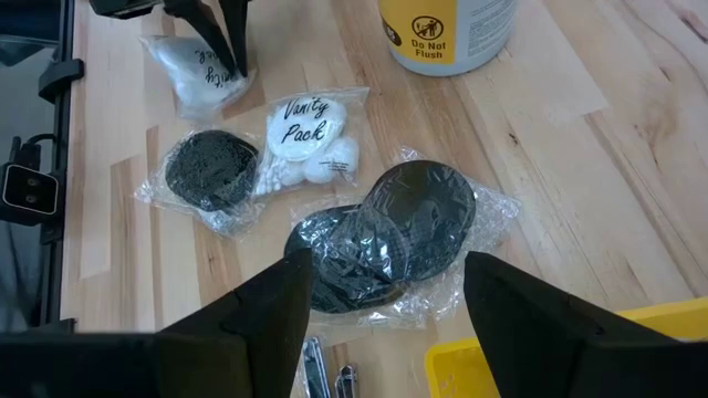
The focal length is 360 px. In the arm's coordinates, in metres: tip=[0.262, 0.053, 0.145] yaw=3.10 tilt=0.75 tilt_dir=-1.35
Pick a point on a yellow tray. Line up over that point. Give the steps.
Yellow tray: pixel (458, 374)
Going straight down, the gripper lands at: (422, 303)
Offset right in the image ≈ 0.020 m
Offset up in the image ≈ -0.044 m
Image right, in the arm's axes = (cos(yaw), sin(yaw)) = (cos(3.10), sin(3.10)) = (-0.999, 0.042)
Image up, in the arm's axes = (-sin(yaw), cos(yaw)) = (-0.042, -0.999)
Move = offset right × image right + offset up × image up = 0.020 × (-0.999, 0.042) + (-0.044) × (-0.042, -0.999) = (-0.018, 0.045) m
Target = tip + move = (0.262, 0.053) + (-0.018, 0.045) = (0.244, 0.098) m
Distance to move = √((-0.018)² + 0.045²) = 0.048 m
Already lined up (within 0.02 m)? 0.048 ≥ 0.02, so no
